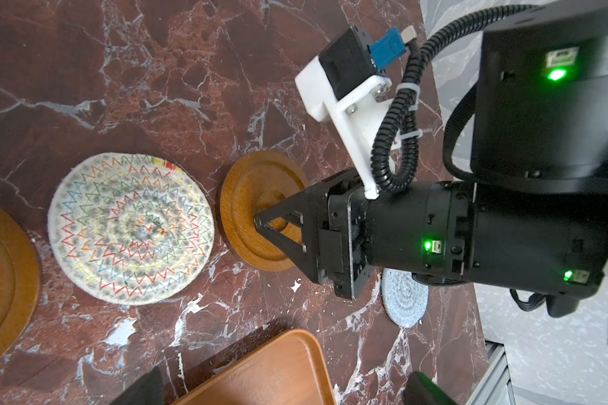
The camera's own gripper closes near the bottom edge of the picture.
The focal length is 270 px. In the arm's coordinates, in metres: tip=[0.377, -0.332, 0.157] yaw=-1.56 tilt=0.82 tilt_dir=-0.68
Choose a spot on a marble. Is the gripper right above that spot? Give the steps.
Marble: pixel (40, 84)
Spot straight below the gripper: (177, 325)
Error right in the picture ≈ -0.095 m
Error up in the picture ≈ 0.154 m
Picture right, in the arm's axes = (cos(yaw), sin(yaw)) = (cos(-1.56), sin(-1.56)) = (0.011, -1.000)
Picture up, in the arm's axes = (-sin(yaw), cos(yaw)) = (1.000, 0.011)
Move = error right * picture right + error up * picture up = -0.095 * (0.011, -1.000) + 0.154 * (1.000, 0.011) = (0.153, 0.097) m
Goal = tip + move = (0.377, -0.332) + (0.153, 0.097) = (0.530, -0.235) m
Length of the move = sqrt(0.153^2 + 0.097^2) = 0.181 m
Lined up (within 0.02 m)? 0.181 >= 0.02, so no
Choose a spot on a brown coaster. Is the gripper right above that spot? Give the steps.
Brown coaster: pixel (264, 178)
Spot straight below the gripper: (177, 325)
Error right in the picture ≈ 0.070 m
Error up in the picture ≈ 0.123 m
Picture right, in the arm's axes = (cos(yaw), sin(yaw)) = (cos(-1.56), sin(-1.56)) = (0.011, -1.000)
Picture up, in the arm's axes = (-sin(yaw), cos(yaw)) = (1.000, 0.011)
Move = error right * picture right + error up * picture up = 0.070 * (0.011, -1.000) + 0.123 * (1.000, 0.011) = (0.124, -0.069) m
Goal = tip + move = (0.377, -0.332) + (0.124, -0.069) = (0.501, -0.401) m
Length of the move = sqrt(0.124^2 + (-0.069)^2) = 0.142 m
Lined up (within 0.02 m)? 0.142 >= 0.02, so no
